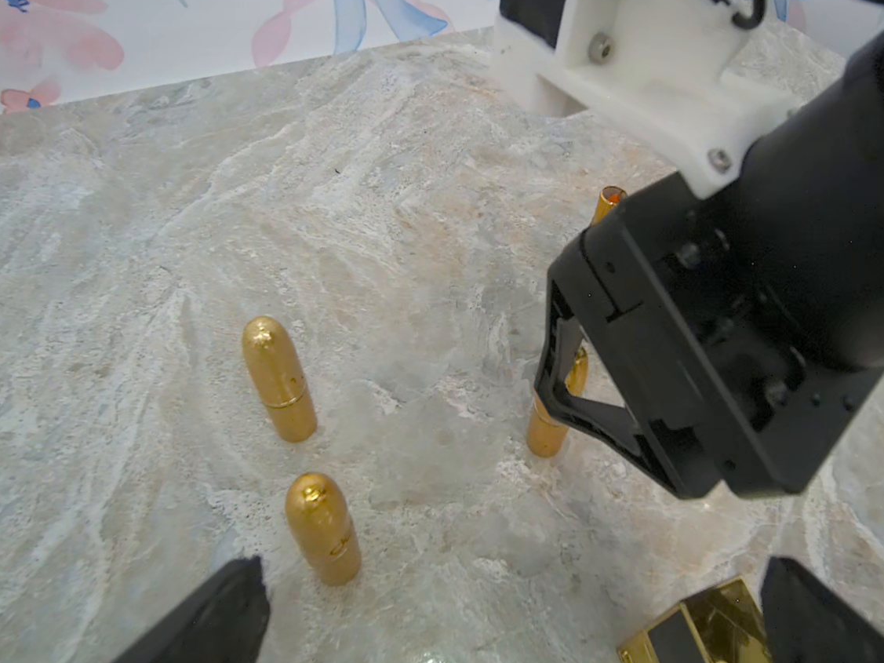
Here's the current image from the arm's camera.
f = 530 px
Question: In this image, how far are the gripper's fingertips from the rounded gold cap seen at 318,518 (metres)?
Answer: around 0.097 metres

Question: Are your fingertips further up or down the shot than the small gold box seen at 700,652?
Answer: up

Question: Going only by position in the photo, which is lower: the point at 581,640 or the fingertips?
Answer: the point at 581,640

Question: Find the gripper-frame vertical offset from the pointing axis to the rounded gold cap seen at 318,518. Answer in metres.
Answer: down 0.051 metres

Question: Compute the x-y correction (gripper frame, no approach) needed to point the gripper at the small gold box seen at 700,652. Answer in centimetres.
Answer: right 5.2 centimetres and down 6.7 centimetres

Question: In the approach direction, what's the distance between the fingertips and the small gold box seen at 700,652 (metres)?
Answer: around 0.026 metres

